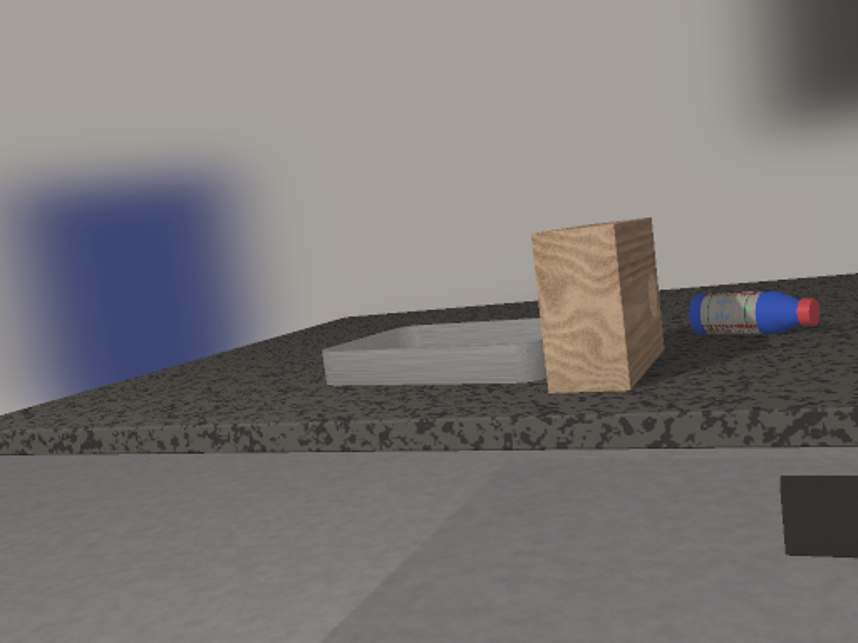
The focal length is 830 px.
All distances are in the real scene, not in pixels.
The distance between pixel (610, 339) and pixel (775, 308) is 29.0 cm.
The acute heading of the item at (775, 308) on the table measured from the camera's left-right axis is 46 deg.
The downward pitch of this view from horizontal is 6 deg.
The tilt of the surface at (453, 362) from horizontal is 90 deg.
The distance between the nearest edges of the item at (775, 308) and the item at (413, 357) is 11.4 cm.
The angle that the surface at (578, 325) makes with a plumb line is 0 deg.
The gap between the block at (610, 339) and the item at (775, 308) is 8.6 cm.
